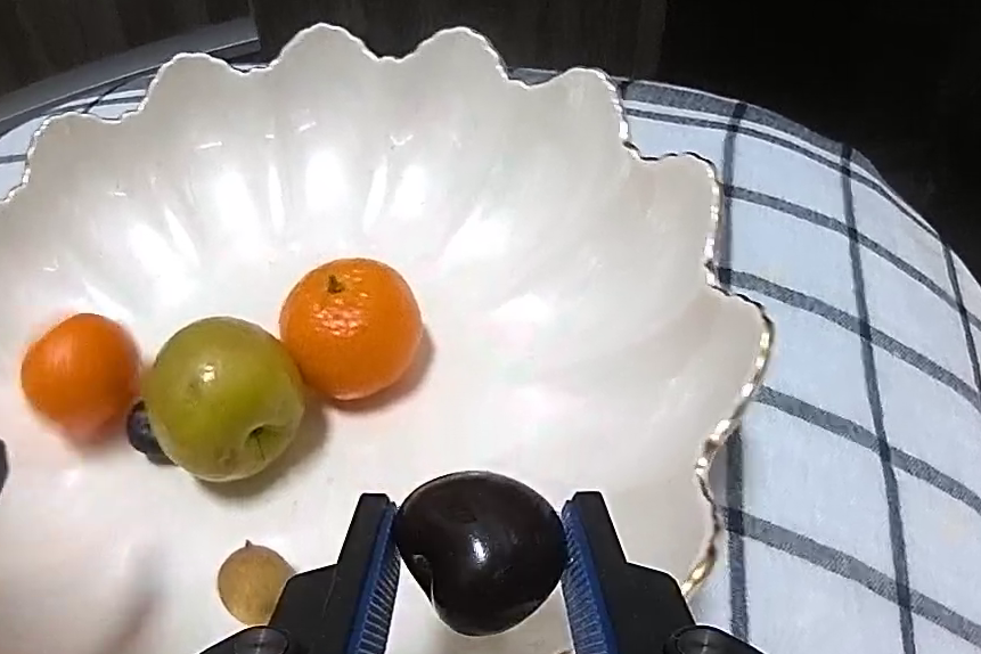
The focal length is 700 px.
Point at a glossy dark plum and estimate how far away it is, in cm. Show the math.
Pixel: (481, 549)
Edge pixels: (440, 476), (531, 614)
Size in the image = sqrt((531 - 440)**2 + (614 - 476)**2) = 165 px
True size ~ 2.7 cm
Depth = focal length * true size / size in the image = 700 * 2.7 / 165 = 11.5 cm
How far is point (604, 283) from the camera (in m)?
0.229
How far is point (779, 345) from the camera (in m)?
0.244
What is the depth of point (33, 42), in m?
0.497
